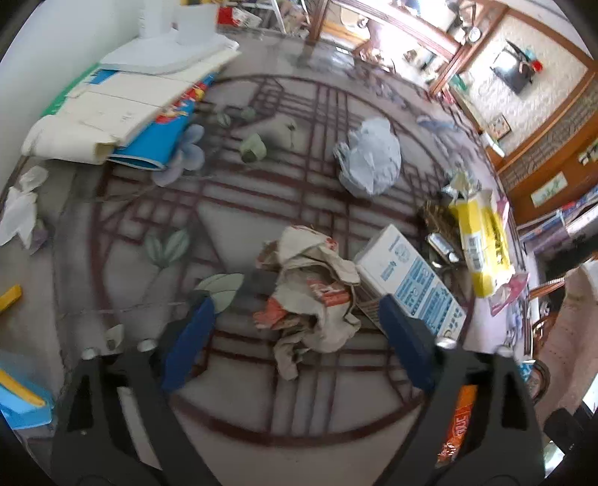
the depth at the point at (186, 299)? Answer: 142 millimeters, roughly.
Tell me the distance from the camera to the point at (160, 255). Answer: Maybe 148 millimeters.
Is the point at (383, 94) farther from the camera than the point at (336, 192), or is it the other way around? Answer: The point at (383, 94) is the farther one.
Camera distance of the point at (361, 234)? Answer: It's 201 millimeters away.
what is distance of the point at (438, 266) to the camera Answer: Maybe 213 millimeters.
